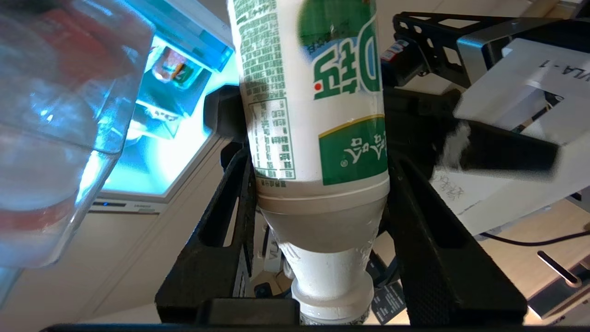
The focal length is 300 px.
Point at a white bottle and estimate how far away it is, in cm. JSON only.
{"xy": [317, 138], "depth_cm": 8.5}
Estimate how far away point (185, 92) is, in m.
0.962
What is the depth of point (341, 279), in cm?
10.6
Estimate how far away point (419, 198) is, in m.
0.089
